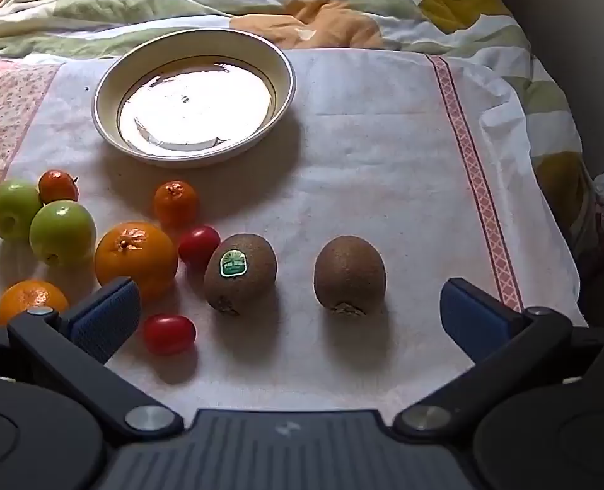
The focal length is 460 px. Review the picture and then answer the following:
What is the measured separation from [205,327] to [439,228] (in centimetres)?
20.3

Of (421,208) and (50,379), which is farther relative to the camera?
(421,208)

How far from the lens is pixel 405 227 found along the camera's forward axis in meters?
0.38

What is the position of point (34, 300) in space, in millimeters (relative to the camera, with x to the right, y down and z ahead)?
(-187, 46, 293)

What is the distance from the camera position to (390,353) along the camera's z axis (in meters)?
0.33

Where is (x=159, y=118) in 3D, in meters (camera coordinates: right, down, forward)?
(-0.141, -0.123, 0.437)

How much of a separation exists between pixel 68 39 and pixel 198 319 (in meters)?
0.80

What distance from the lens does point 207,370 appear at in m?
0.32

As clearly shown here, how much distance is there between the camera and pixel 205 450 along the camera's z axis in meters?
0.06

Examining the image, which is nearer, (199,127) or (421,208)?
(421,208)

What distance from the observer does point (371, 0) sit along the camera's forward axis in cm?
82.9

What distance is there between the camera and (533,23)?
1061 millimetres

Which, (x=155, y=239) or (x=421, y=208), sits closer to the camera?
(x=155, y=239)

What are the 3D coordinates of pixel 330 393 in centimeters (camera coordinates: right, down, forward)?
(1.9, 10.3, 31.1)

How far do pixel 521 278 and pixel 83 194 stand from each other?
0.39m

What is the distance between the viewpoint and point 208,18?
2.661ft

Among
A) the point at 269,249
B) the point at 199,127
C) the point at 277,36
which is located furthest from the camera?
the point at 277,36

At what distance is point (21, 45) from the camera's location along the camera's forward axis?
2.721ft

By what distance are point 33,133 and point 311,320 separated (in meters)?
0.35

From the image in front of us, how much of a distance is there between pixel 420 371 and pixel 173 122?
1.040 feet

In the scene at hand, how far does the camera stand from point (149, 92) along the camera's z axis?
0.46 m

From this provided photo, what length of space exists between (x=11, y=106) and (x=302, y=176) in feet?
1.17

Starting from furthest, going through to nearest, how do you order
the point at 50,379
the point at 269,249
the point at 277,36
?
the point at 277,36 > the point at 269,249 > the point at 50,379
